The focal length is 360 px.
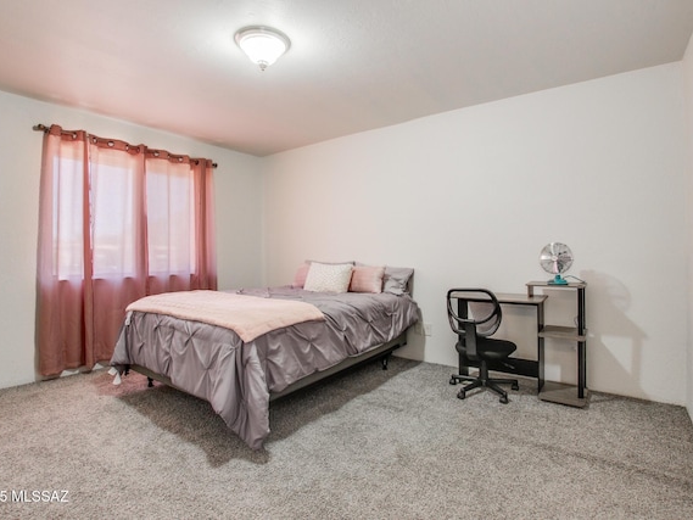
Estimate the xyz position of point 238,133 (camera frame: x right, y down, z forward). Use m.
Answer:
(-1.24, -1.45, 4.11)

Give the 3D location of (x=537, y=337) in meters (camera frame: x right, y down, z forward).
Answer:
(1.54, 0.63, 2.85)

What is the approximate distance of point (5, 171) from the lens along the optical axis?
307 centimetres

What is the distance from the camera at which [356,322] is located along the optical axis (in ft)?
9.44

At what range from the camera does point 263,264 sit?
5.25 meters

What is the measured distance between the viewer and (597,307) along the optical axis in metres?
2.78

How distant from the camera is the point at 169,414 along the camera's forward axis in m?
2.50

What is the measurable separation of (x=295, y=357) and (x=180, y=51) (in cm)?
218

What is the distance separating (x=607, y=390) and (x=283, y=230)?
392 centimetres

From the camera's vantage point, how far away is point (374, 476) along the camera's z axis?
1770 millimetres

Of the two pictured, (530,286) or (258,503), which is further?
(530,286)

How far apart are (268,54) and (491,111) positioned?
2076 mm

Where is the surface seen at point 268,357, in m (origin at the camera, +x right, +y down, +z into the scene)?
(-0.47, 0.59, 2.16)

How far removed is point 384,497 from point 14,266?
139 inches

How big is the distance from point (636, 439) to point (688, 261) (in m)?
1.26

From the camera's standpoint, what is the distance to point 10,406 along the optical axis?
2.69 meters

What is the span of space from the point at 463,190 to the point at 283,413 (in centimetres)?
252

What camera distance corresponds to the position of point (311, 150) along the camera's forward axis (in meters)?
4.61

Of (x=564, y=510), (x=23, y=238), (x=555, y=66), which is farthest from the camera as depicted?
(x=23, y=238)

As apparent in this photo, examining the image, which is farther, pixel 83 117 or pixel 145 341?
pixel 83 117

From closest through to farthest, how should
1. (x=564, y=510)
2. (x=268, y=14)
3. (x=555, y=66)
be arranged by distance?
(x=564, y=510) → (x=268, y=14) → (x=555, y=66)

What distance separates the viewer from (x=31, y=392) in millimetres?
2962
